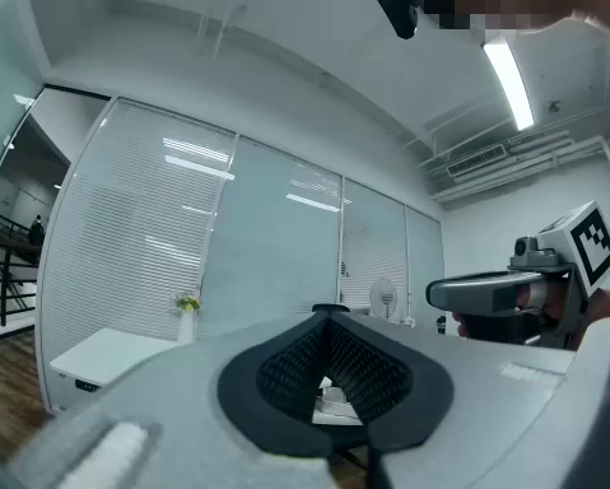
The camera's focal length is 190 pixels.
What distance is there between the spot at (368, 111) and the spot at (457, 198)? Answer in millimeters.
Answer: Close to 2176 mm.
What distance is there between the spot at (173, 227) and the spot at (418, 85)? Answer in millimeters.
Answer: Close to 2793 mm.
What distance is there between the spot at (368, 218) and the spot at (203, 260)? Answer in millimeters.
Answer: Close to 1587 mm.
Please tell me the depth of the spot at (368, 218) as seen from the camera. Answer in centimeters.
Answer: Estimated at 196 cm.
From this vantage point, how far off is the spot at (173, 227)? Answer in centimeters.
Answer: Looks like 115 cm.
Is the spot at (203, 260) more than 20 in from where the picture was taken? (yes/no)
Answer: yes
